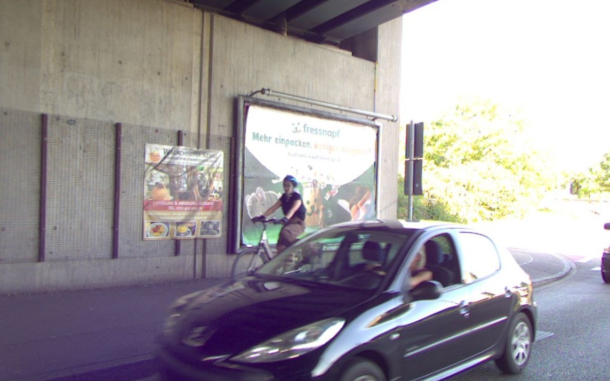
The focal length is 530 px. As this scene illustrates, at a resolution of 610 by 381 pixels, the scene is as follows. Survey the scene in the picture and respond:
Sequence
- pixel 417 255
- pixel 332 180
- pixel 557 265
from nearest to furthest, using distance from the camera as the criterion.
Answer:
pixel 417 255 < pixel 332 180 < pixel 557 265

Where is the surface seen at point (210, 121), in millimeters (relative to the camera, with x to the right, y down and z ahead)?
(-1637, -1143, 9155)

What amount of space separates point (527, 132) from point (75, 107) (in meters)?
67.6

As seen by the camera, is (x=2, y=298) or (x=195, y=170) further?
(x=195, y=170)

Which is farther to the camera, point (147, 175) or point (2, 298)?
point (147, 175)

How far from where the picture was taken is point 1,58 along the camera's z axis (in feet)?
22.9

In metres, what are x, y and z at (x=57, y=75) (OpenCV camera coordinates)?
(-3.54, -1.58, 7.47)

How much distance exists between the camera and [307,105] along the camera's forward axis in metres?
10.5

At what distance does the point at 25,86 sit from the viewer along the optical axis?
7178 millimetres

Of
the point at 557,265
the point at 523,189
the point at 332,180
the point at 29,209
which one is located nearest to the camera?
the point at 29,209

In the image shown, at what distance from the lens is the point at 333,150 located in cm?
1098

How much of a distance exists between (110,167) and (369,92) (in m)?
6.10

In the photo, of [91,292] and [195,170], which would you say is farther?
[195,170]

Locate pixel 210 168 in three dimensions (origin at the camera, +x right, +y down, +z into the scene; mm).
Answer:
(-1637, -373, 9108)

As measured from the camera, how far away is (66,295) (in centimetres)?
706

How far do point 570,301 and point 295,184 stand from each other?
4964 millimetres

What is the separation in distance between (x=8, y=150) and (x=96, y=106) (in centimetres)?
138

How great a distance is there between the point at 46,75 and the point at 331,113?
546 cm

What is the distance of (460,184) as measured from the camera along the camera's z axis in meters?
49.8

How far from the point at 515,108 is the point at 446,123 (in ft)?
25.4

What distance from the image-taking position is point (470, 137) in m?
58.1

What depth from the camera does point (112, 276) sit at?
796 centimetres

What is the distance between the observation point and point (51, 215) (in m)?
7.40
